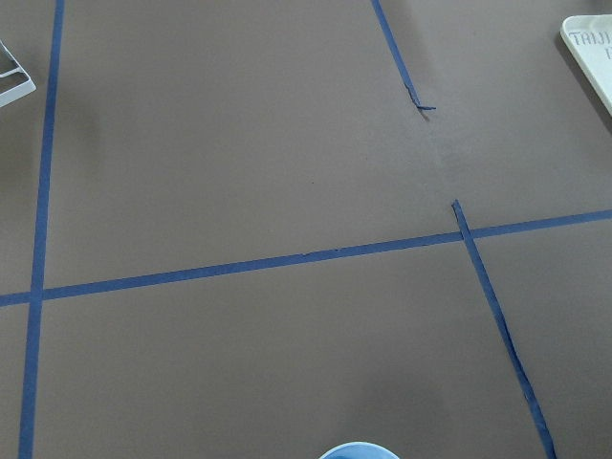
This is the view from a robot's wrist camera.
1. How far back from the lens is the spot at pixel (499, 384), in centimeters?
38.3cm
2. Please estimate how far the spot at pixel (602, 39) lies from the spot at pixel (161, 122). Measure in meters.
0.595m
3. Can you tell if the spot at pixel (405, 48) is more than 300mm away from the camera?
yes
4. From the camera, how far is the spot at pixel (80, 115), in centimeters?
46.7cm
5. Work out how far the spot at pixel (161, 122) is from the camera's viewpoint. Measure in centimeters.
47.3cm
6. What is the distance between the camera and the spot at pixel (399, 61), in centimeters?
54.9cm
